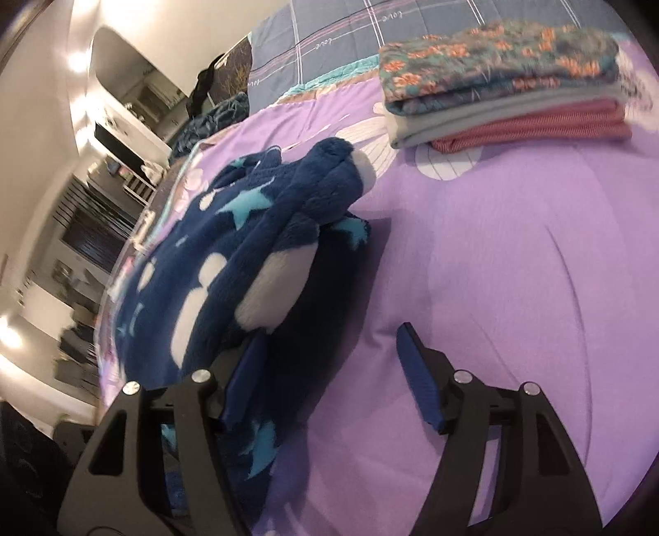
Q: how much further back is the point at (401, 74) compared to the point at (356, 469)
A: ~0.054 meters
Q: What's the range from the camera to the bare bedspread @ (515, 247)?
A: ~0.094 meters
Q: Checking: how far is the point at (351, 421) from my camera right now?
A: ~0.095 meters
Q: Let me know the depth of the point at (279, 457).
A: ~0.100 meters
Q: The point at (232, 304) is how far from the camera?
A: ~0.097 meters
